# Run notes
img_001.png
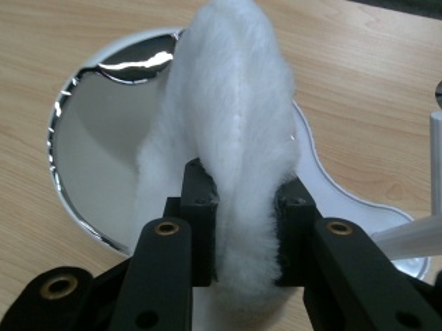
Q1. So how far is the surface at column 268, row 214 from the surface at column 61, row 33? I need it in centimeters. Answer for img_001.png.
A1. approximately 32.2 cm

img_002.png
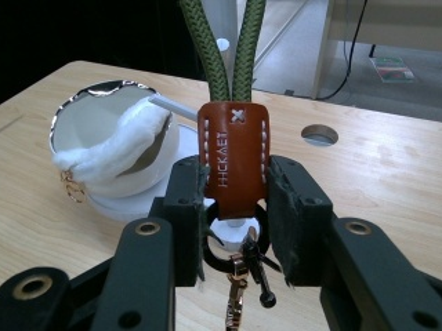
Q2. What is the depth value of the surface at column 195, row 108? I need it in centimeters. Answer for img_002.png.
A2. approximately 48.6 cm

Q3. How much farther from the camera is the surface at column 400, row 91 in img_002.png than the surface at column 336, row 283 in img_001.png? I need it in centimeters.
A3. 151.2 cm

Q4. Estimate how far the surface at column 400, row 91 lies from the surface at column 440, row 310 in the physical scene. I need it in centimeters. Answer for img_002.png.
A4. approximately 180.9 cm

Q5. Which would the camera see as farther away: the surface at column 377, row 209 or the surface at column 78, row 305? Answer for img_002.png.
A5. the surface at column 377, row 209

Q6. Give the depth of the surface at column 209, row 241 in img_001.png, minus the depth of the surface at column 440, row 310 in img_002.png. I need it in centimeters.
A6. 3.2 cm

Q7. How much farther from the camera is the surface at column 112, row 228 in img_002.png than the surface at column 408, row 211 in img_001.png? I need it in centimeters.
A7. 9.8 cm

